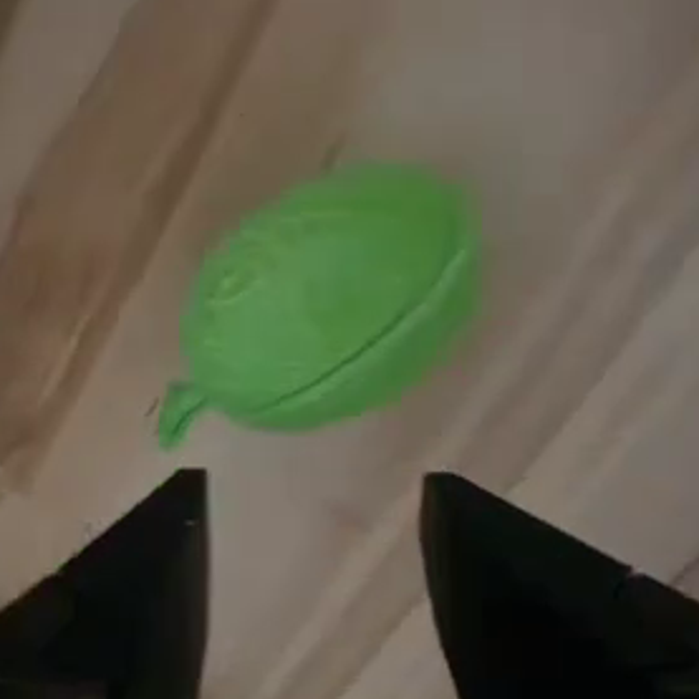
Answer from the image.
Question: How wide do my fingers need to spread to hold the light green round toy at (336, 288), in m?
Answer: ~0.063 metres.

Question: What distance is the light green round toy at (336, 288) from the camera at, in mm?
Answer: ~162 millimetres.

